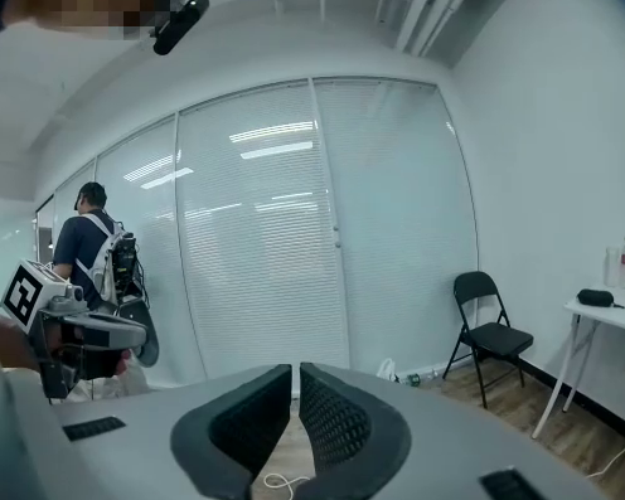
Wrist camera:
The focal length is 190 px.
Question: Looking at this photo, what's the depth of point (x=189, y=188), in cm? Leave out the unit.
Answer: 121.4

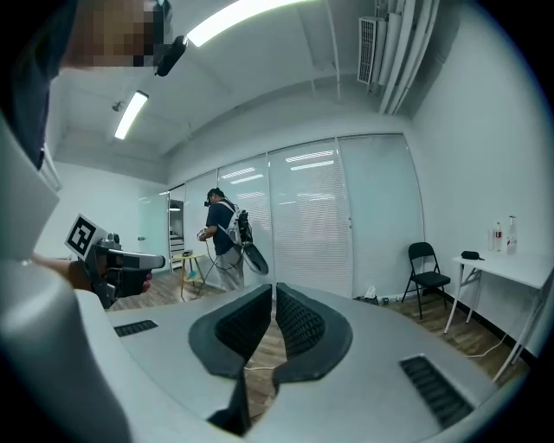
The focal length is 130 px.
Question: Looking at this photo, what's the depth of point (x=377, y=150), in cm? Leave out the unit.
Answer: 146.6

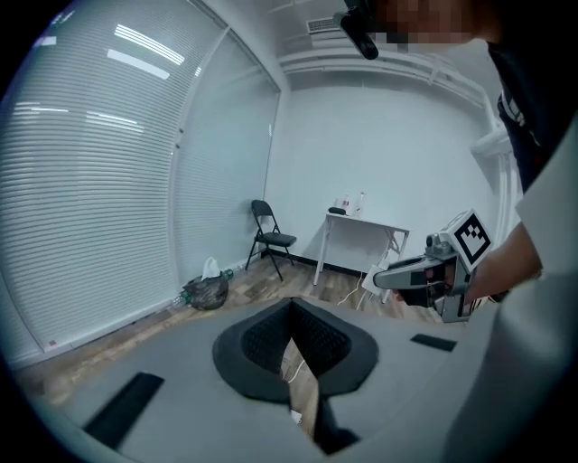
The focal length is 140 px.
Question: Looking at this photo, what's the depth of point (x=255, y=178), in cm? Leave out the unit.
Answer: 148.8

